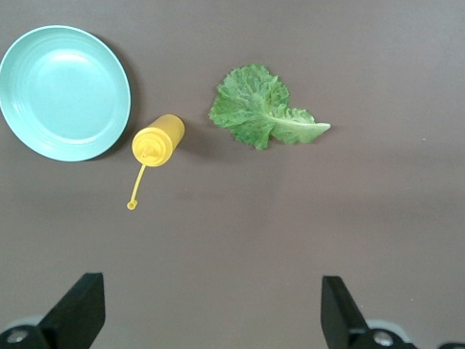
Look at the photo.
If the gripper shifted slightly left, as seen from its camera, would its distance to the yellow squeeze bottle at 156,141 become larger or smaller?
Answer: Smaller
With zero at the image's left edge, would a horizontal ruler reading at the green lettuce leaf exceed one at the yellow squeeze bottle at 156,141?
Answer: Yes
